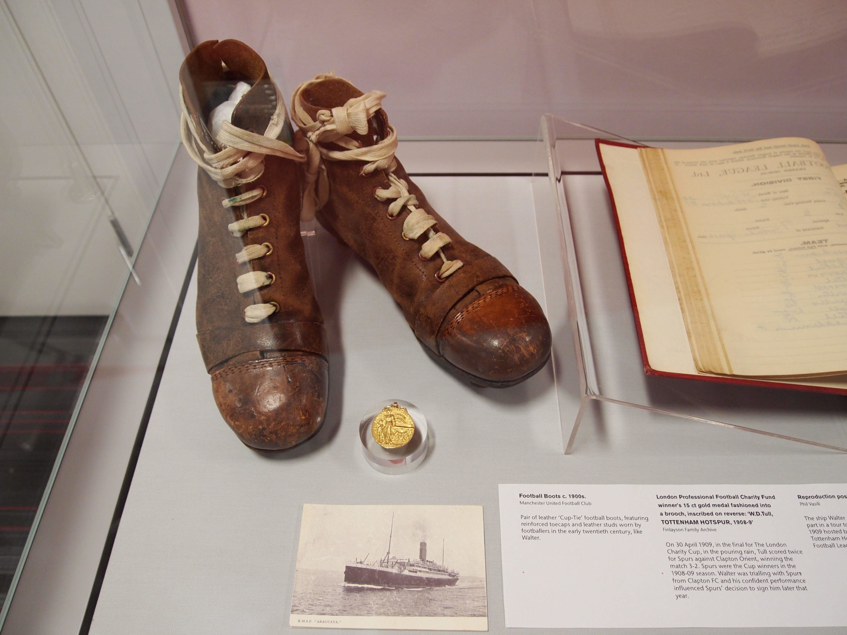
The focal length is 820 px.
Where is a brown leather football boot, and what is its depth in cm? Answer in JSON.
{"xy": [251, 253], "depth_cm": 61.7}
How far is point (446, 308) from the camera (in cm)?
61.2
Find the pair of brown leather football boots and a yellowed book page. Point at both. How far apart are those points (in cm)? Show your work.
Pair of brown leather football boots: at (356, 212), depth ≈ 67.1 cm
Yellowed book page: at (648, 263), depth ≈ 65.7 cm
Offset across the image ≈ 23.8 cm
Depth offset = 67.1 − 65.7 = 1.4 cm
Straight-line distance = √(offset across the image² + depth offset²) = √(23.8² + 1.4²) = 23.8 cm
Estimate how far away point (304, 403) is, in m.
0.578
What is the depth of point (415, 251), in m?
0.645
